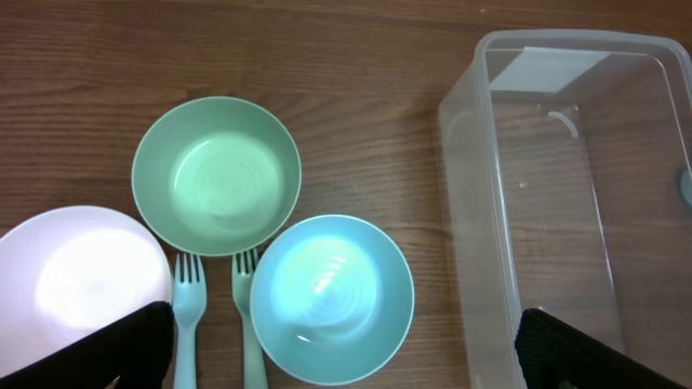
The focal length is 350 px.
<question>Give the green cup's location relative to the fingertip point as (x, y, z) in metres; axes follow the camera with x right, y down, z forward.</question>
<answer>(-0.110, -0.062, 0.205)</answer>
